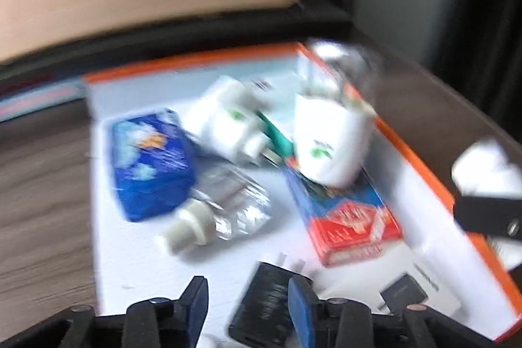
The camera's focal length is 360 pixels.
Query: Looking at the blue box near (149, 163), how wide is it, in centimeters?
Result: 5.9 cm
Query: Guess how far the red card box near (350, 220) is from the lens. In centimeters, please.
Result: 23.4 cm
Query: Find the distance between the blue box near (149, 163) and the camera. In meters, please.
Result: 0.247 m
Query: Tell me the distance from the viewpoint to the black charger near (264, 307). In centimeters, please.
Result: 19.2 cm
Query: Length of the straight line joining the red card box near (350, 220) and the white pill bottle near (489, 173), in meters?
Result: 0.105 m
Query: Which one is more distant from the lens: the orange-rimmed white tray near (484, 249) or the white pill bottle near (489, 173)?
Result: the orange-rimmed white tray
